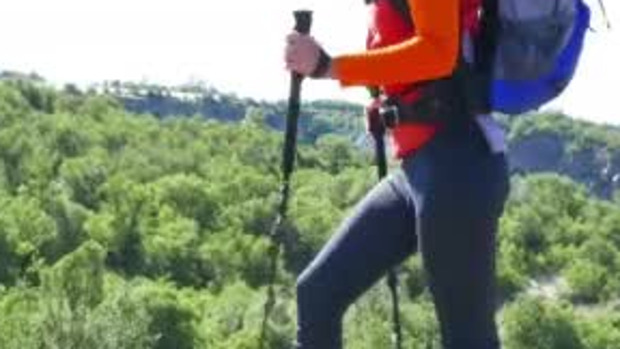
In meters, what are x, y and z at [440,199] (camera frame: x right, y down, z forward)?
(0.47, 0.09, 4.55)

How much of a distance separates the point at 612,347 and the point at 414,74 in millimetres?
65868

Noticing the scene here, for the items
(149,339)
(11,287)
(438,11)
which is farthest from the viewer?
(11,287)

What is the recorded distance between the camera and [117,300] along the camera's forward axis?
62878 millimetres

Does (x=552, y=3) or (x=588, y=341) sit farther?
(x=588, y=341)

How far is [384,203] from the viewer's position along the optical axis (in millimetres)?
4976

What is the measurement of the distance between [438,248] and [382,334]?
5608 cm

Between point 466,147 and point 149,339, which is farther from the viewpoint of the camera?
point 149,339

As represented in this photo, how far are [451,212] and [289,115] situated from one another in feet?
3.29

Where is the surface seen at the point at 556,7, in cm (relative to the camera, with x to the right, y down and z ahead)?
(88, -60, 444)

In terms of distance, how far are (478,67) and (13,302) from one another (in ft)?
219

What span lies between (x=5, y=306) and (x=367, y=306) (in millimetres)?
19390

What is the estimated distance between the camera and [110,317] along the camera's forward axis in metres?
58.8

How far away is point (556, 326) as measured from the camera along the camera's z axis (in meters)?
67.9

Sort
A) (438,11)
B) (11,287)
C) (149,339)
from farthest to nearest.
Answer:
(11,287), (149,339), (438,11)

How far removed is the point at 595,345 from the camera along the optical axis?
6696 cm

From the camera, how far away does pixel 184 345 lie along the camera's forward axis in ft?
225

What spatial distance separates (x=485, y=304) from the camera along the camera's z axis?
474cm

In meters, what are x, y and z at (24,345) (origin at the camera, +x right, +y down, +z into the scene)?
(-12.90, 7.75, 57.43)

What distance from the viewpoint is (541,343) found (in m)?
66.4

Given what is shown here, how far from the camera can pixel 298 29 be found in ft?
16.1

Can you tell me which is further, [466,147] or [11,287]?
[11,287]

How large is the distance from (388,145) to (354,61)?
88cm
